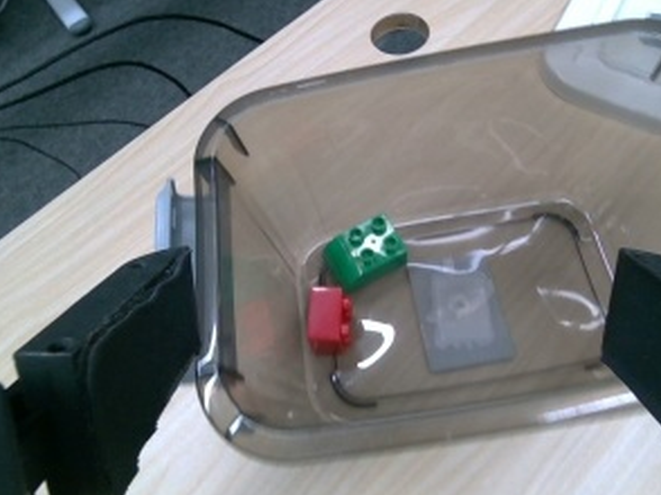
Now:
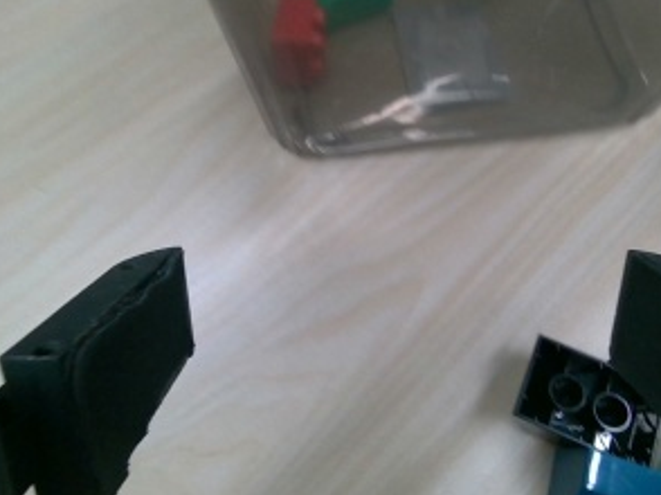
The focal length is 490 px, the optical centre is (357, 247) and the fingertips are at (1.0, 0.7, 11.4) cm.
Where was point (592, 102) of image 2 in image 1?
[588, 353]
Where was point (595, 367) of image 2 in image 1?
out of view
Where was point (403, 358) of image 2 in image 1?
out of view
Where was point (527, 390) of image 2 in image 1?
out of view
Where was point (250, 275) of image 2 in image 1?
out of view
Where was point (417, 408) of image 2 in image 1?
out of view
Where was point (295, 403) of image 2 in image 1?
out of view
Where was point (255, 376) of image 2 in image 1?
out of view
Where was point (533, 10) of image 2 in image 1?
[531, 260]
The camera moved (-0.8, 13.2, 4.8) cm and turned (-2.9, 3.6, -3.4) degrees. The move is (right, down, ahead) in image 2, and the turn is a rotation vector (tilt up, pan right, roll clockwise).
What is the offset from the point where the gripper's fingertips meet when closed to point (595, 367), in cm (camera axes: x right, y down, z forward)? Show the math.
Match in image 1: out of view, so can't triangulate
Estimated depth ≈ 17.9 cm
Right of the camera = (x - centre x) · depth / focal length = (595 - 357) · 17.9 / 490 = 8.7 cm
Down from the camera = (y - centre y) · depth / focal length = (367 - 247) · 17.9 / 490 = 4.4 cm
From the fingertips = (right, down, depth) - fingertips = (8.7, 4.4, 17.9) - (1.0, 0.7, 11.4) = (7.7, 3.7, 6.5) cm
Between the fingers? no
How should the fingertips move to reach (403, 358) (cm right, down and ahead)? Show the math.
Match in image 1: out of view, so can't triangulate
Estimated depth ≈ 20.4 cm
Right of the camera = (x - centre x) · depth / focal length = (403 - 357) · 20.4 / 490 = 1.9 cm
Down from the camera = (y - centre y) · depth / focal length = (358 - 247) · 20.4 / 490 = 4.6 cm
From the fingertips = (right, down, depth) - fingertips = (1.9, 4.6, 20.4) - (1.0, 0.7, 11.4) = (0.9, 3.9, 9.0) cm
Between the fingers? no
